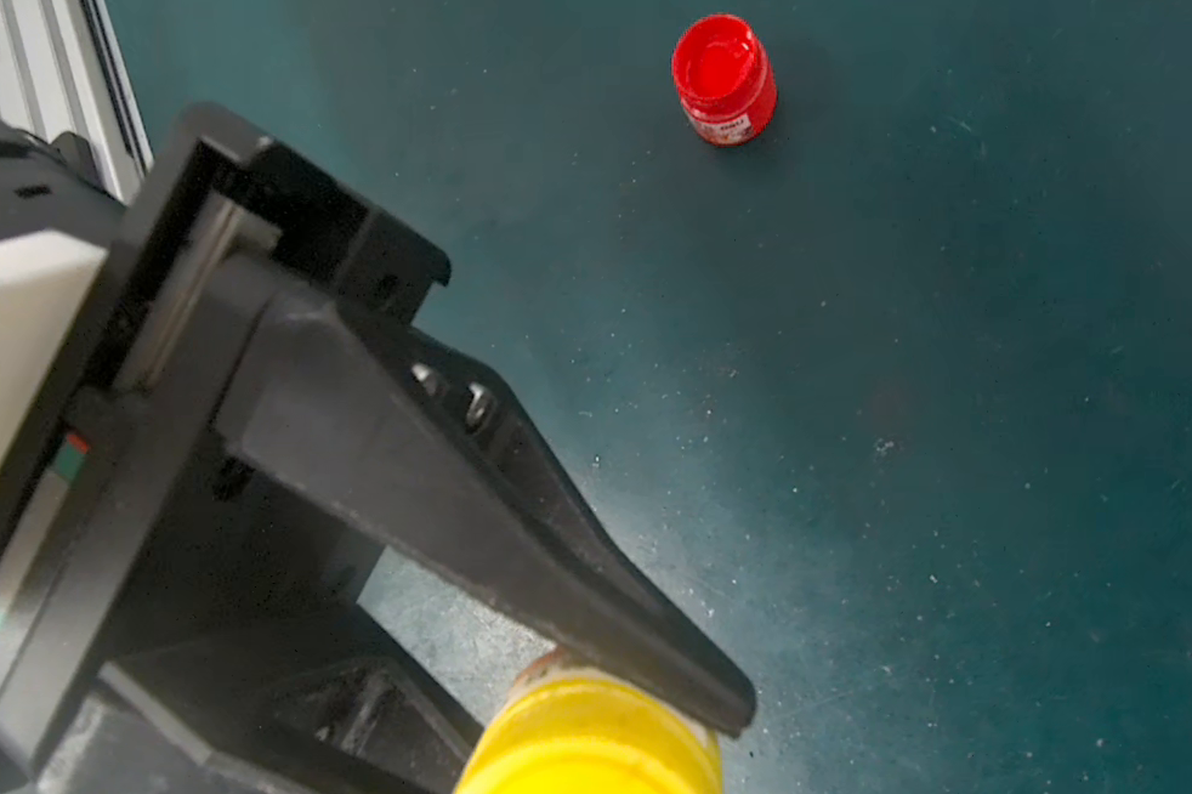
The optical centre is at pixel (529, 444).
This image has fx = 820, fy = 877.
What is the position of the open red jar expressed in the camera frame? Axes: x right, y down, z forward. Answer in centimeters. 5.9, -11.7, 29.4
